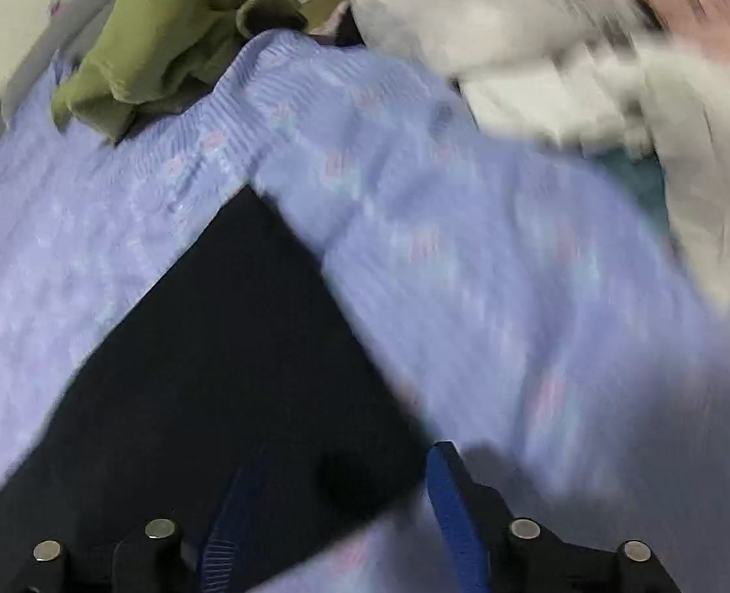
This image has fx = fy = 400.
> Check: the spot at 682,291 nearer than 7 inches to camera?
Yes.
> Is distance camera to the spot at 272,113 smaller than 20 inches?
Yes.
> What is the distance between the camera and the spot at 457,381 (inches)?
Approximately 5.1 inches.
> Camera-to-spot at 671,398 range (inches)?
Approximately 3.8 inches.
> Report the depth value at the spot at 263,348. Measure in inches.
Approximately 6.7 inches.
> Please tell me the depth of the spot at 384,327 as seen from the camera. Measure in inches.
Approximately 6.0 inches.
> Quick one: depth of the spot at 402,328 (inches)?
Approximately 5.8 inches.
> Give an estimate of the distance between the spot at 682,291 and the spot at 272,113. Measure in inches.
Approximately 10.0 inches.
